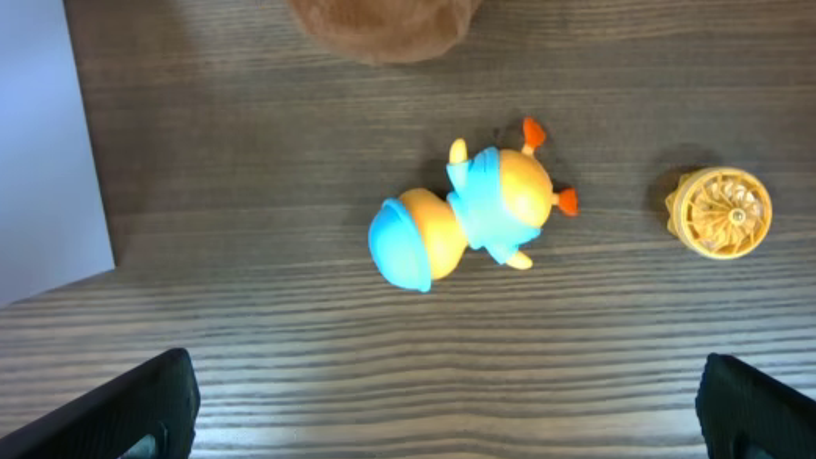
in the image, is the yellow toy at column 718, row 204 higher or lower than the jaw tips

higher

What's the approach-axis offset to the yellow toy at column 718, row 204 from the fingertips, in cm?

17.5 cm

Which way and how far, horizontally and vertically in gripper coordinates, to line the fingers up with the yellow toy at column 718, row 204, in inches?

right 5.6 in; down 2.0 in

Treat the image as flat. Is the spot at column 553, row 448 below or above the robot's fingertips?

below

